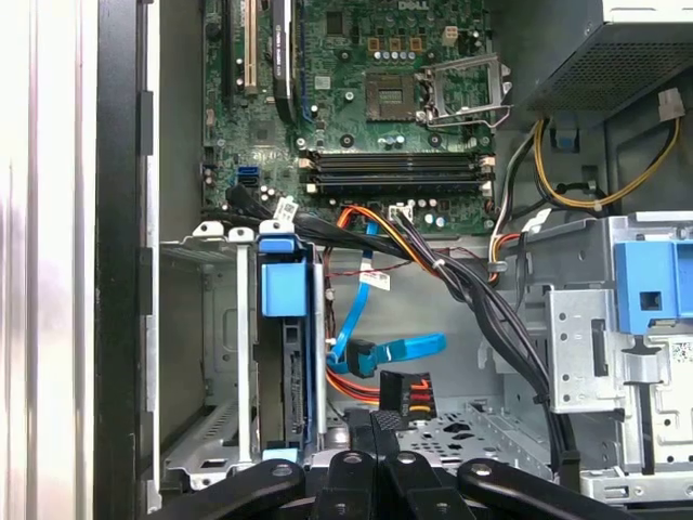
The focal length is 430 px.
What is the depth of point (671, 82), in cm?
29.1
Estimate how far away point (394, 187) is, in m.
0.337
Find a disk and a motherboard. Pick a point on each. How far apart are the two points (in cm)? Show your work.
Disk: pixel (293, 379), depth ~ 21.7 cm
Motherboard: pixel (368, 98), depth ~ 36.4 cm
Gap across the image ~ 20.5 cm
Depth gap = 36.4 - 21.7 = 14.7 cm
Total distance = sqrt(gap across the image**2 + depth gap**2) = sqrt(20.5**2 + 14.7**2) = 25.2 cm
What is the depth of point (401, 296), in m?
0.376
